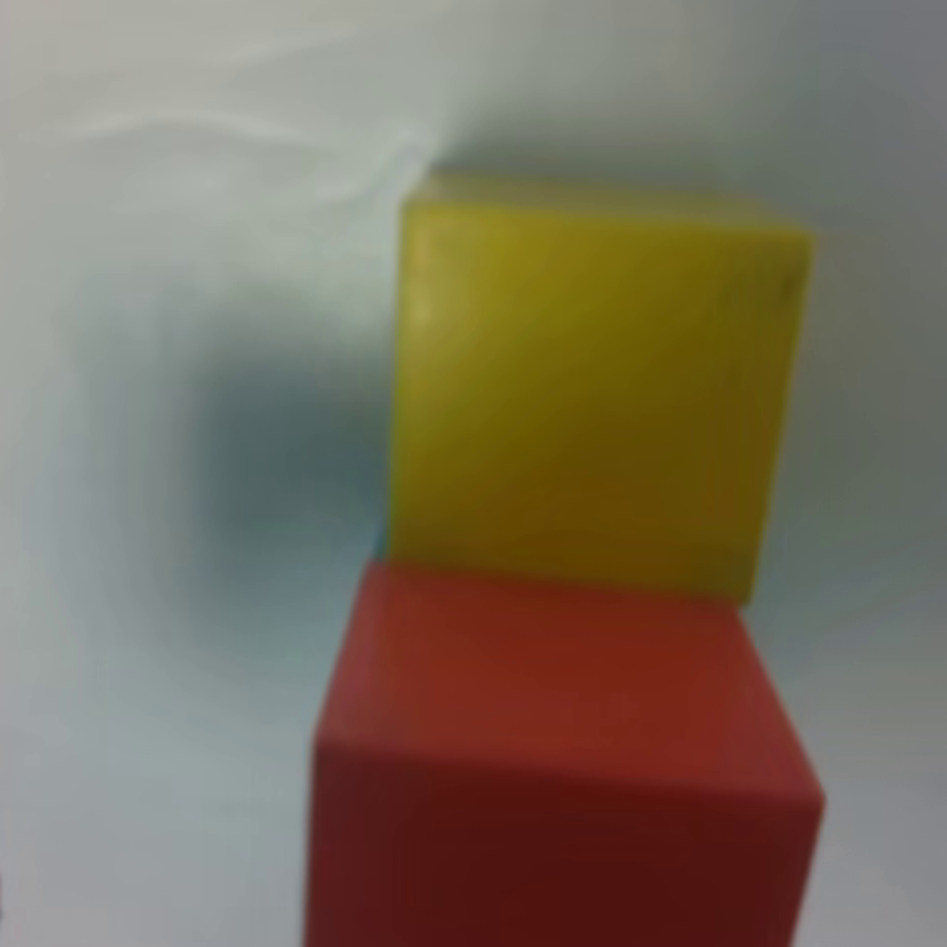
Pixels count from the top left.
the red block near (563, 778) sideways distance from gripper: Right 6mm.
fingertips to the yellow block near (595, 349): Right 12mm, then up 41mm, then forward 19mm.
